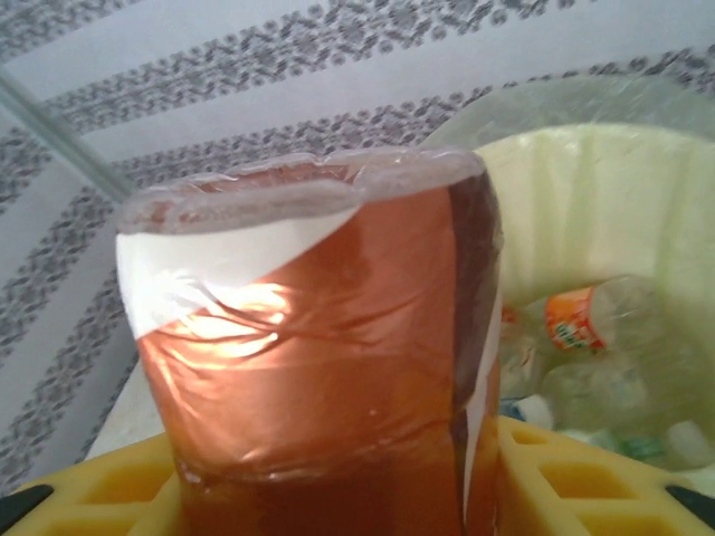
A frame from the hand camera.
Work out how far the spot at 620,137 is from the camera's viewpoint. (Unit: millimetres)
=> 302 mm.
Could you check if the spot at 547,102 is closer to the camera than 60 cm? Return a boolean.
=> True
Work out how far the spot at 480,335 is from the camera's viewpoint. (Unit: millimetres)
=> 68 mm.
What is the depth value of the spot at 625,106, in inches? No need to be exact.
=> 12 in.
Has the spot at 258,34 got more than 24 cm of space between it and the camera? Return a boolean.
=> True
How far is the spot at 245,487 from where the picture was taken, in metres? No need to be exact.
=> 0.06 m.
